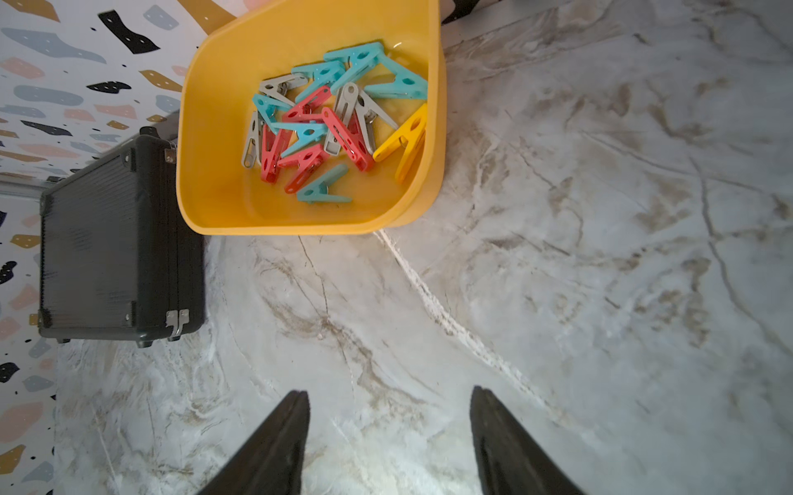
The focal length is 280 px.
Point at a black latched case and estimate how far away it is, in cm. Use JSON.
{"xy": [122, 251], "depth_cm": 29.8}
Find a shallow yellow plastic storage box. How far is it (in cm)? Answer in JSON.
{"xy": [285, 36], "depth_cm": 23.3}
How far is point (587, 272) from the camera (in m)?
0.17
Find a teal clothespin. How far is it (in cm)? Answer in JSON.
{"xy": [312, 193], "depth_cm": 25.5}
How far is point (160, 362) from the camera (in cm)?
36.9
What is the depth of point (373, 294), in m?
0.23
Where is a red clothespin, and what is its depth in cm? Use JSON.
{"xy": [348, 136], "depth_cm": 22.4}
